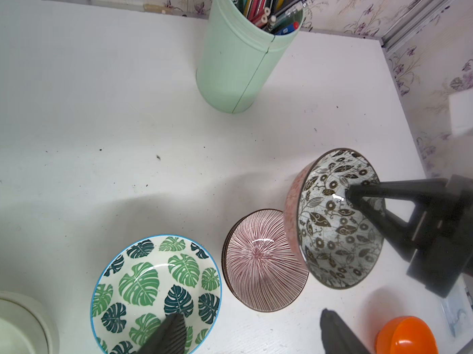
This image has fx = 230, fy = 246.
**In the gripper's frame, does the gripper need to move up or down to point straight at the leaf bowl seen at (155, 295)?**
Down.

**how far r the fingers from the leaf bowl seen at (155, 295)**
About 0.22m.

